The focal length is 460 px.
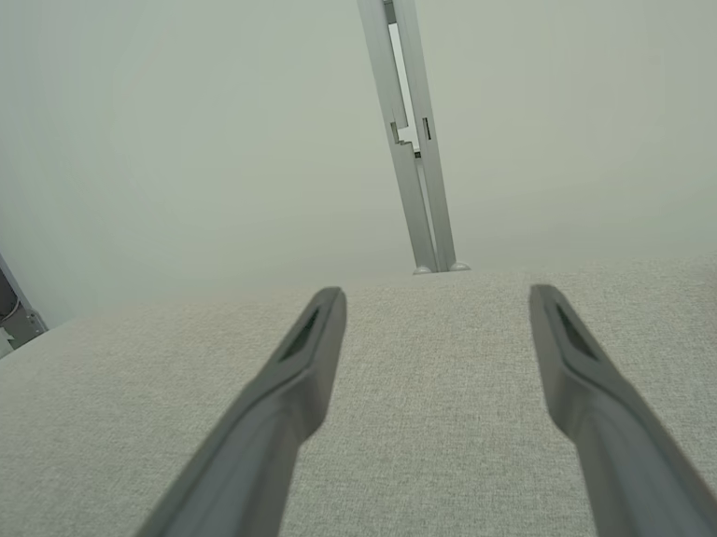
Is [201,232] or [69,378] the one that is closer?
[69,378]

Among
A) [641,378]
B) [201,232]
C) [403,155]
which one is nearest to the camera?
[641,378]

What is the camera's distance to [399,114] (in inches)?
29.46

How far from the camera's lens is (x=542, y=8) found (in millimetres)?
614

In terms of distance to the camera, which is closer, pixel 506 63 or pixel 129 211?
pixel 506 63

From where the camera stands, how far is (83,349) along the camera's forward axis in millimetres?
562

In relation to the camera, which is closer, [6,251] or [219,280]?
[219,280]

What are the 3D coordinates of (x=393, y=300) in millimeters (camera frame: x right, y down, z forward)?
(37, 33, 472)

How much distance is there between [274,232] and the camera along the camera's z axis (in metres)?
0.922

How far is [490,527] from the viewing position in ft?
0.742

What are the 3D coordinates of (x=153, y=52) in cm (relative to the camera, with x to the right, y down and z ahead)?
(-35.0, -37.2, 82.8)

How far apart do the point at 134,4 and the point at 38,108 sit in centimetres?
31.9

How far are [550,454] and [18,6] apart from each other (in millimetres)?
1104

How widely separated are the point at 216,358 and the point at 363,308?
0.145m

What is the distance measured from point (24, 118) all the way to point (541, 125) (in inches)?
38.96

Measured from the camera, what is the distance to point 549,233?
753 mm

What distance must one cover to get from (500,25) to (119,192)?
2.605 ft

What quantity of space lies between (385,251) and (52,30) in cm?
71.3

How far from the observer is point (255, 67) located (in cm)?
78.5

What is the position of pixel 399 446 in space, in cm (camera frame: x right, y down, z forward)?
(2.6, 11.1, 28.8)

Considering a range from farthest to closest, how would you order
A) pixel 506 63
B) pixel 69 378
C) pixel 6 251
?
1. pixel 6 251
2. pixel 506 63
3. pixel 69 378

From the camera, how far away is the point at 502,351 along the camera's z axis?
0.342 m

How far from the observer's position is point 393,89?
73.4 centimetres
